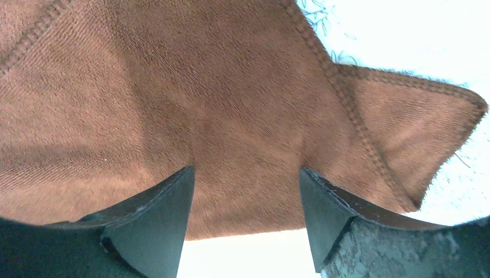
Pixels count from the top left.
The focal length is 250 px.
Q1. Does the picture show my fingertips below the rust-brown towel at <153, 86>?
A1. yes

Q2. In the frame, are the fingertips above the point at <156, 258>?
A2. yes

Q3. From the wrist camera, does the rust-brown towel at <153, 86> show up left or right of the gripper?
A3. left

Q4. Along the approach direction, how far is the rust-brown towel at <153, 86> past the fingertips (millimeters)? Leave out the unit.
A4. 30

